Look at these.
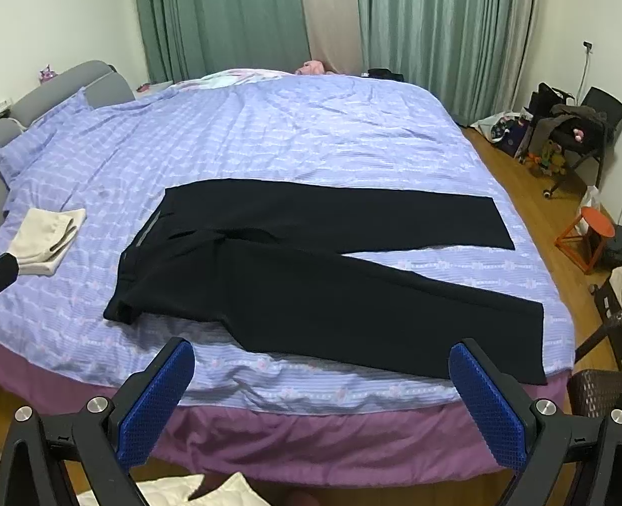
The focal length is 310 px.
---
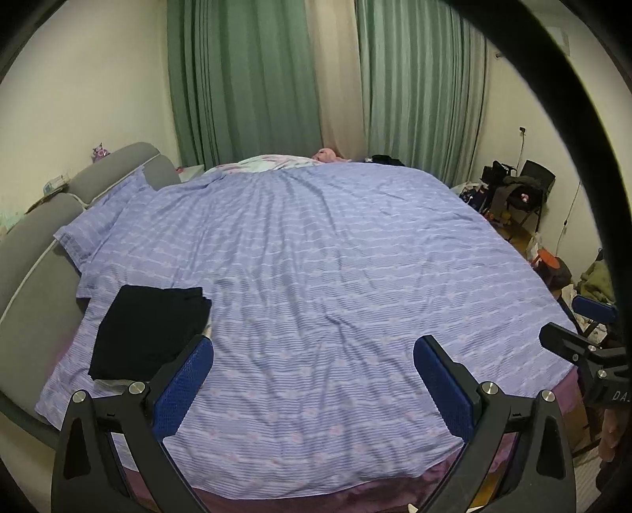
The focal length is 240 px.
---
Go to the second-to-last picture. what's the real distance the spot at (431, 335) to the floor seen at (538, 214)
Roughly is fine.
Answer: 5 ft
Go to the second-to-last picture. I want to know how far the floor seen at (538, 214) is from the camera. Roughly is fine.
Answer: 5 ft
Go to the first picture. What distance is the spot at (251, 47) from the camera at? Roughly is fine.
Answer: 7 ft
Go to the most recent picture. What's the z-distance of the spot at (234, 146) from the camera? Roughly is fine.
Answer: 7 ft
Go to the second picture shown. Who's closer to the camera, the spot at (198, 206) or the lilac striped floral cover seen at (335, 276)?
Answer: the lilac striped floral cover seen at (335, 276)
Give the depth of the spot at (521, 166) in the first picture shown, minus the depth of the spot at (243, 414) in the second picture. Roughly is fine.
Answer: 5 ft
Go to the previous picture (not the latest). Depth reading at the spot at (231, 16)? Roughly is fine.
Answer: 6 ft
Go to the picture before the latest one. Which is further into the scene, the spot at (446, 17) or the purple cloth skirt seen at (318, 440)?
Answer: the spot at (446, 17)
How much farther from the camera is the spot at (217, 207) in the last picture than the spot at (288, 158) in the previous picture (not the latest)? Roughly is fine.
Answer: 1 ft
